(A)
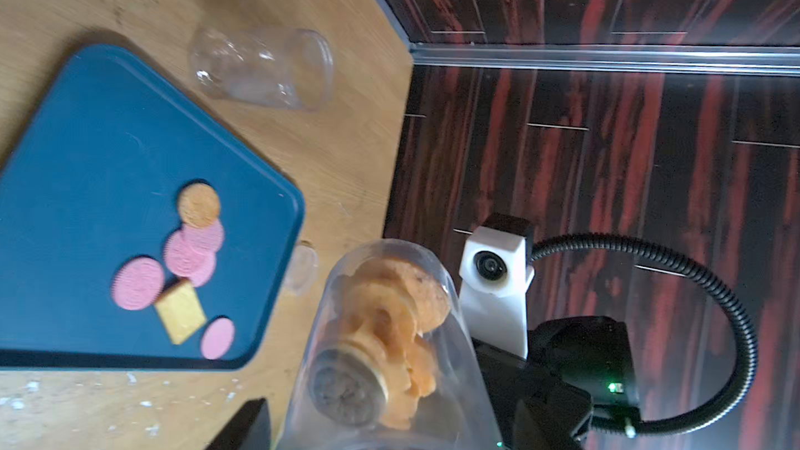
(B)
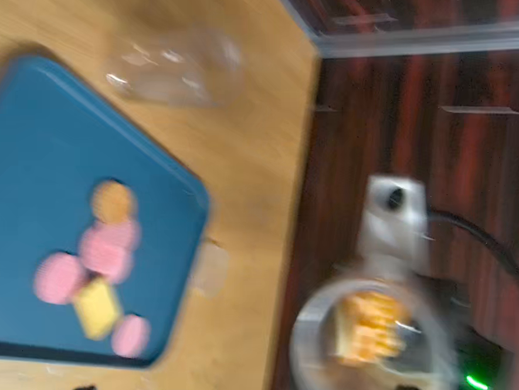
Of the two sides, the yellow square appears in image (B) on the left.
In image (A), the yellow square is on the left.
